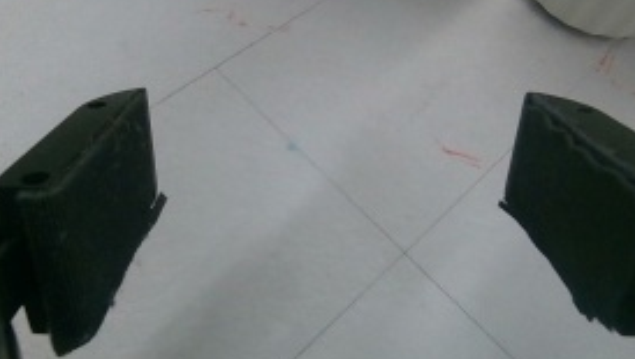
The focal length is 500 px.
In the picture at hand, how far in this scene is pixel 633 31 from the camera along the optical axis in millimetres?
196

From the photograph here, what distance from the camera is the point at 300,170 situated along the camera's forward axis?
0.16m

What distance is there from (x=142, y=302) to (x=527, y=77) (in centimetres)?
15.7

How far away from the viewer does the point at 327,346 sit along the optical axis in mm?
139

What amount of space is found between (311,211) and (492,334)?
0.06 m

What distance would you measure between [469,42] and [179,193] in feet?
0.41

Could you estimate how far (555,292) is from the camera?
15.2 centimetres

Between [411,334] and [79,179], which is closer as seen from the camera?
[79,179]

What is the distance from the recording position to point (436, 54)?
0.19 m

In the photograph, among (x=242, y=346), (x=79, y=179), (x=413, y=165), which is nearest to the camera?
(x=79, y=179)

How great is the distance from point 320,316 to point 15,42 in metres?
0.14

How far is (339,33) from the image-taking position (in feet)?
0.64

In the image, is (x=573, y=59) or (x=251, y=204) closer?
(x=251, y=204)

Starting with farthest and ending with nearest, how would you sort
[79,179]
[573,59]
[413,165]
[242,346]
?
1. [573,59]
2. [413,165]
3. [242,346]
4. [79,179]

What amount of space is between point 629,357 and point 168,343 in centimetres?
12.9

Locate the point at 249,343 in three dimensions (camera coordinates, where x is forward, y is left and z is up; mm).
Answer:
(137, 19, -45)

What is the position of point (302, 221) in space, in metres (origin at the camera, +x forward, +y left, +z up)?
(0.155, 0.005, -0.013)

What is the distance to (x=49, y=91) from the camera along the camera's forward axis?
168 mm

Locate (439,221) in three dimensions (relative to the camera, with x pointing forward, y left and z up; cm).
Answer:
(16.0, -3.8, -1.3)

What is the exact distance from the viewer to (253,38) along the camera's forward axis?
18.8 centimetres

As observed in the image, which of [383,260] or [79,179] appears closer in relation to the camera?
[79,179]

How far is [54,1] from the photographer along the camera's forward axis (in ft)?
0.61

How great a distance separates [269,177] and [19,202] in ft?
0.32
